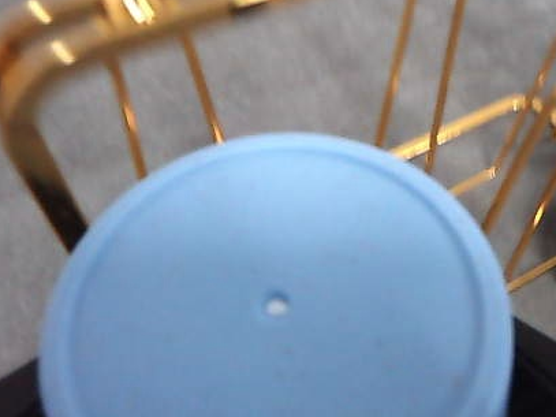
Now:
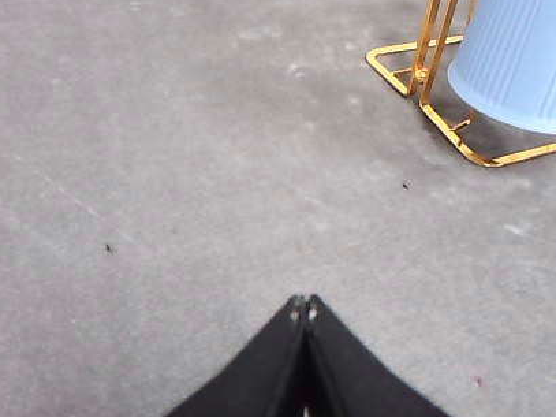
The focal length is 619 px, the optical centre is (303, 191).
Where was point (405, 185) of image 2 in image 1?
out of view
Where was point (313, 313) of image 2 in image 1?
on the gripper
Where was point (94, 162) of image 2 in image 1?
out of view
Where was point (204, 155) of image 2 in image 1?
out of view
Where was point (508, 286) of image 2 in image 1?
out of view
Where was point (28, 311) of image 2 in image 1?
out of view
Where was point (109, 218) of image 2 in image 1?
out of view
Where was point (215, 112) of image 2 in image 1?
out of view
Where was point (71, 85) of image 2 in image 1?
out of view
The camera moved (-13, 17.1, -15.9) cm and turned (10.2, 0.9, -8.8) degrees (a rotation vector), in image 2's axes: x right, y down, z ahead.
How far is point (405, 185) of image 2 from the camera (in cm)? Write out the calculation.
Same point in image 1: out of view, so can't triangulate
Estimated depth ≈ 31.3 cm
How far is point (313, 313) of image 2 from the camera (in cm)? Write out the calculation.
Same point in image 1: it moves with the camera, so can't triangulate
Estimated depth ≈ 11.9 cm
